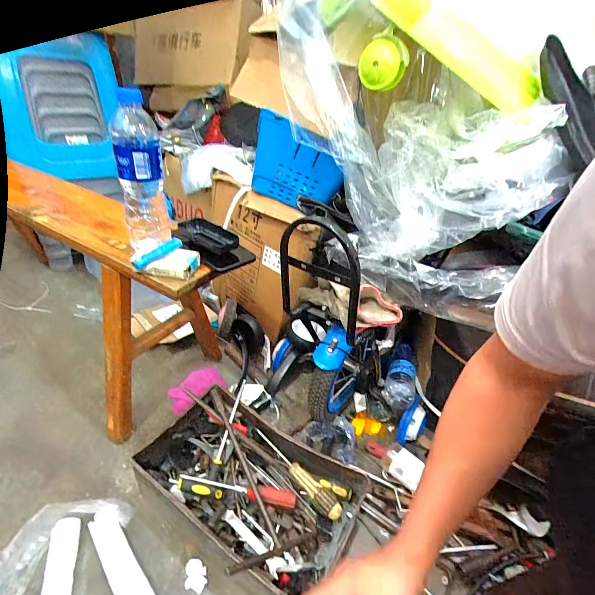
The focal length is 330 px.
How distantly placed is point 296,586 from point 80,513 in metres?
0.366

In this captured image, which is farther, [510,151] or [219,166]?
[219,166]

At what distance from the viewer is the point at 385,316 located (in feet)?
1.778

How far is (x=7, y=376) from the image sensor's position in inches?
30.69

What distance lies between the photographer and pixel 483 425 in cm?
35.6

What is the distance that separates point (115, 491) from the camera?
0.618 metres

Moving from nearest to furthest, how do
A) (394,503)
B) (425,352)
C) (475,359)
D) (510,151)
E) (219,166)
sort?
(475,359) < (510,151) < (394,503) < (425,352) < (219,166)

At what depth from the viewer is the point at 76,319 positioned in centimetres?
95.3

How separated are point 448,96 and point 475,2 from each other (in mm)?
137

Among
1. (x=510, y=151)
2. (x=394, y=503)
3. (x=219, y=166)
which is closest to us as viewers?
(x=510, y=151)

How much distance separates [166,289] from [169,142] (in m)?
0.746

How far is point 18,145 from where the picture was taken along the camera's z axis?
3.064 feet

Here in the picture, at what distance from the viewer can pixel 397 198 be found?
640mm

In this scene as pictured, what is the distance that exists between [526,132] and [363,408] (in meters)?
0.627

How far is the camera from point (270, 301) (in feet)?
2.826

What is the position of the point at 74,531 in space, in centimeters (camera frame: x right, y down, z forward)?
(-36.0, 37.7, 53.7)

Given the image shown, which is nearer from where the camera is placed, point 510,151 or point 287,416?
point 510,151

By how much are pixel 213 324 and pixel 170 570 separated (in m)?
0.571

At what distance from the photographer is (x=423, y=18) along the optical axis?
1.571 ft

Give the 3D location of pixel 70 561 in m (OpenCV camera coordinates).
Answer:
(-0.350, 0.407, 0.512)

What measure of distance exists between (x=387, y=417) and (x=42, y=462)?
709 mm

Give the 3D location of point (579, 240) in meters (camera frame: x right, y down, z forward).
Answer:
(0.166, -0.033, 0.196)
